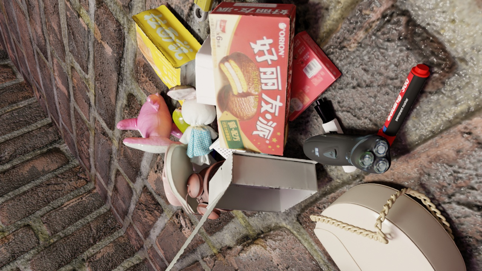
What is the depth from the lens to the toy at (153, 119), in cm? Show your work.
Edge pixels: (151, 94), (177, 143)
Physical size across the view ≈ 14.8 cm
Apparent size = √((177 - 151)² + (143 - 94)²) = 55 px
Focal length ≈ 350 px
Depth = focal length · physical size / apparent size = 350 · 14.8 / 55 = 94.2 cm
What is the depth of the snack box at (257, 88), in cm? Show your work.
Edge pixels: (253, 2), (243, 150)
Physical size across the view ≈ 23.1 cm
Apparent size = √((253 - 243)² + (150 - 2)²) = 148 px
Depth = focal length · physical size / apparent size = 350 · 23.1 / 148 = 54.6 cm
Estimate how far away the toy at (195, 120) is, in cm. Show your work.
Edge pixels: (187, 85), (208, 165)
Physical size across the view ≈ 18.7 cm
Apparent size = √((208 - 187)² + (165 - 85)²) = 83 px
Depth = focal length · physical size / apparent size = 350 · 18.7 / 83 = 78.9 cm
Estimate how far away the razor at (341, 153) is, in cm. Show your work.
Edge pixels: (303, 152), (390, 154)
Physical size across the view ≈ 12.6 cm
Apparent size = √((390 - 303)² + (154 - 152)²) = 87 px
Depth = focal length · physical size / apparent size = 350 · 12.6 / 87 = 50.7 cm
